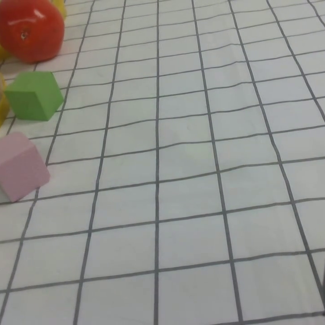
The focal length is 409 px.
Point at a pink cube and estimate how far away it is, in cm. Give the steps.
Pixel: (16, 165)
Edges: (0, 138), (32, 190)
Apparent size = sqrt((32 - 0)^2 + (190 - 138)^2) = 61 px
Physical size ≈ 4.6 cm
Distance from the camera = focal length * physical size / apparent size = 409 * 4.6 / 61 = 30.8 cm
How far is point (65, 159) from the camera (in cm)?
34.8
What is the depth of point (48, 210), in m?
0.308
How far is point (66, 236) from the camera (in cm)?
28.7
